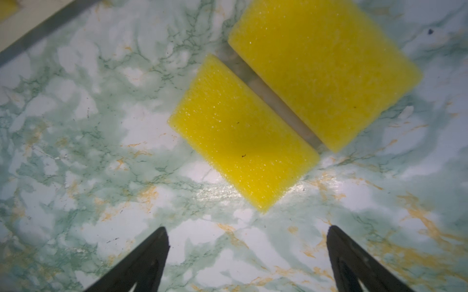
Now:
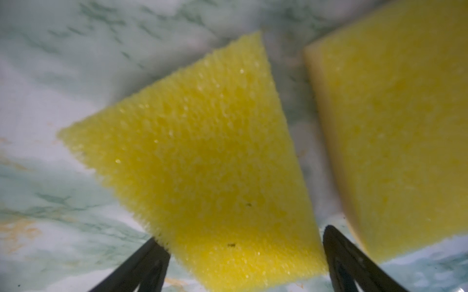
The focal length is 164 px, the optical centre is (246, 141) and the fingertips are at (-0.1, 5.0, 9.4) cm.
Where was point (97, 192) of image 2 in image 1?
[176, 159]
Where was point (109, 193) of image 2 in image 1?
[181, 158]
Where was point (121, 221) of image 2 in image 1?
[189, 176]
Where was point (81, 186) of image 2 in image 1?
[170, 157]
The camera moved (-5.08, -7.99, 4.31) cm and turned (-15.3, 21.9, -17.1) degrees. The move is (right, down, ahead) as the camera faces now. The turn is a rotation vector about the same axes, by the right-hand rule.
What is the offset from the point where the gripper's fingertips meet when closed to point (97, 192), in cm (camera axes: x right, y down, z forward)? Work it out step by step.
Same point in image 1: (176, 159)
Lens distortion: small
Without the rotation = (176, 159) rotated by (15.3, -21.9, 17.1) degrees = (83, 73)
Parallax in y = 73 - 192 = -119 px
Pixels from centre = 73 - 141 = -68 px
Depth = (focal length · move down - pixels from centre · move ahead) / parallax = (164 · (-7.99) - (-68) · 4.31) / (-119) = (-1310.36 - (-293.08)) / (-119) = -1017.28 / (-119) = 8.5 cm
Right of the camera ≈ -7.8 cm
Down from the camera ≈ 2.5 cm
Offset = (right, down, depth) - fingertips = (-7.8, 2.5, 8.5) - (-0.1, 5.0, 9.4) = (-7.7, -2.5, -0.9) cm
Between the fingers? no
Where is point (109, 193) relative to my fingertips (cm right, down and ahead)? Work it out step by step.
Same point in image 1: (181, 158)
Lens distortion: small
Without the rotation = (181, 158) rotated by (15.3, -21.9, 17.1) degrees = (92, 75)
Parallax in y = 75 - 193 = -118 px
Pixels from centre = 75 - 141 = -66 px
Depth = (focal length · move down - pixels from centre · move ahead) / parallax = (164 · (-7.99) - (-66) · 4.31) / (-118) = (-1310.36 - (-284.46)) / (-118) = -1025.9 / (-118) = 8.7 cm
Right of the camera ≈ -7.4 cm
Down from the camera ≈ 2.6 cm
Offset = (right, down, depth) - fingertips = (-7.4, 2.6, 8.7) - (-0.1, 5.0, 9.4) = (-7.3, -2.4, -0.7) cm
Between the fingers? no
